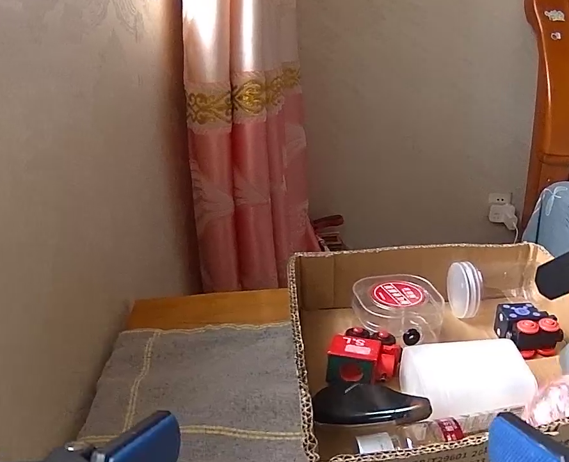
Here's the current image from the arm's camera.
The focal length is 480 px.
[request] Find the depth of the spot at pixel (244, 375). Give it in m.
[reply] 0.380
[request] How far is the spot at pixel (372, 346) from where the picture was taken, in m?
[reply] 0.337
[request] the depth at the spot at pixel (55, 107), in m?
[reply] 0.356
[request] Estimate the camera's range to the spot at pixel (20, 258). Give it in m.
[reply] 0.298
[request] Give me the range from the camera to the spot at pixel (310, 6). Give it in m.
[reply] 1.257
